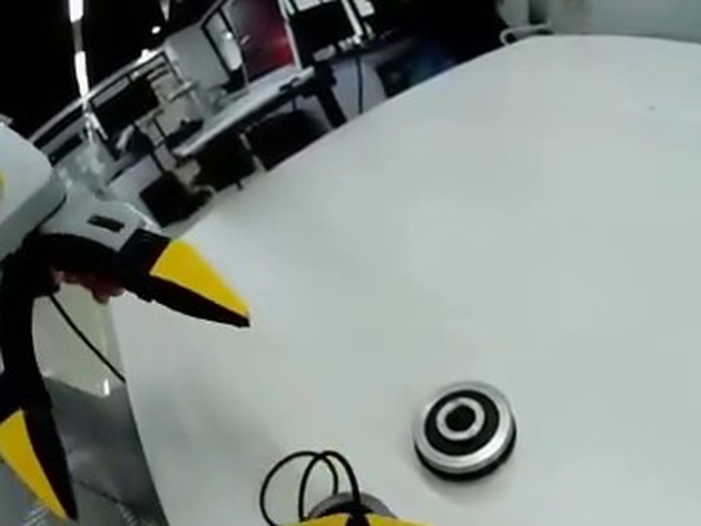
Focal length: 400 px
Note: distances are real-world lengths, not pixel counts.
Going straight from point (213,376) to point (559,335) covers twenty-three centimetres.
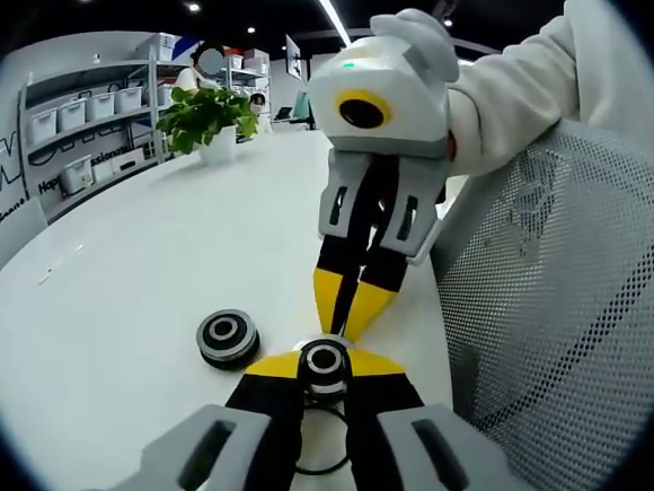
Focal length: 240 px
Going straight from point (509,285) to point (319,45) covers six hundred four centimetres.
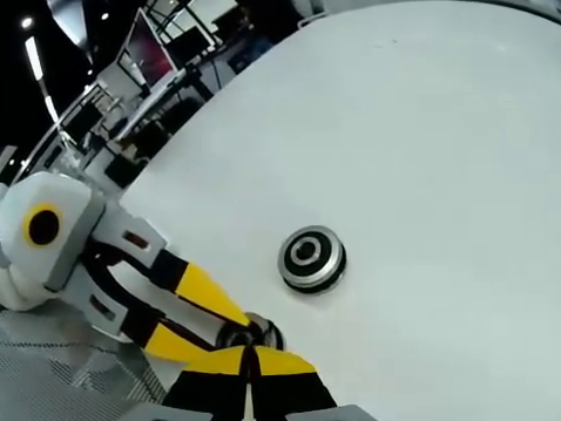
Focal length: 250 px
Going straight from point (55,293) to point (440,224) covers twenty-seven centimetres.
